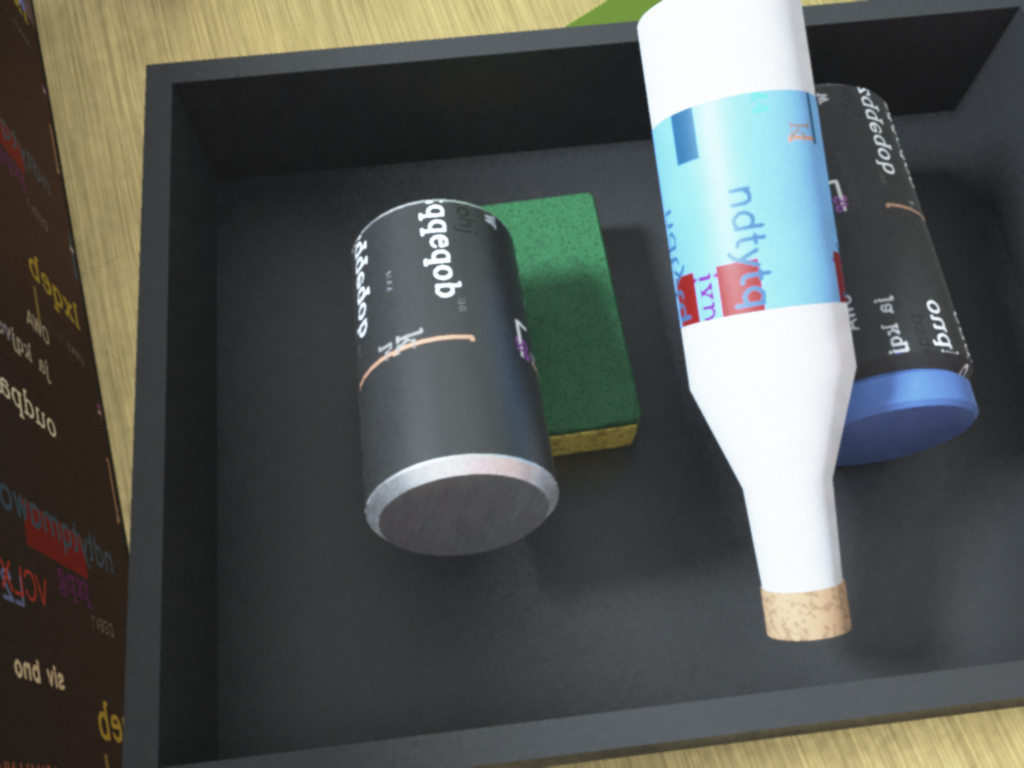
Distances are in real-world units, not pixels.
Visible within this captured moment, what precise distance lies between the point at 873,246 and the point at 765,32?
0.100 metres

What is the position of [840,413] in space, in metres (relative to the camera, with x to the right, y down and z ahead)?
(0.116, 0.010, 0.352)

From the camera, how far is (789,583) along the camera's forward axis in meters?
0.354

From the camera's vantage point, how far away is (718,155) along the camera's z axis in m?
0.345

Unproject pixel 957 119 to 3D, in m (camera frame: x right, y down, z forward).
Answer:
(0.228, -0.136, 0.513)

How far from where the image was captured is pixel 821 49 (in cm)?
46.0

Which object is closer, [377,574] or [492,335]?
[492,335]

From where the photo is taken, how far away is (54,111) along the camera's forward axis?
516 millimetres

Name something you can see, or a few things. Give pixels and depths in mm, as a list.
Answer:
- can [447, 383]: 330 mm

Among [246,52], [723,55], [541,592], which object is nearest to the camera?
[723,55]

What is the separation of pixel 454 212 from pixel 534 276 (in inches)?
2.83

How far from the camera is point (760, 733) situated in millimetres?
346

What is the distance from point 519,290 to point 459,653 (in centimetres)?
14.9

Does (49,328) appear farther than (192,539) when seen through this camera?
Yes

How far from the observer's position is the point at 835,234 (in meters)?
0.357

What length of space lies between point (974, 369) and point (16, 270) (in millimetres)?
615

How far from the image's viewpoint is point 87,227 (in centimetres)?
48.9

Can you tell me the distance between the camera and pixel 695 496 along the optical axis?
1.418ft
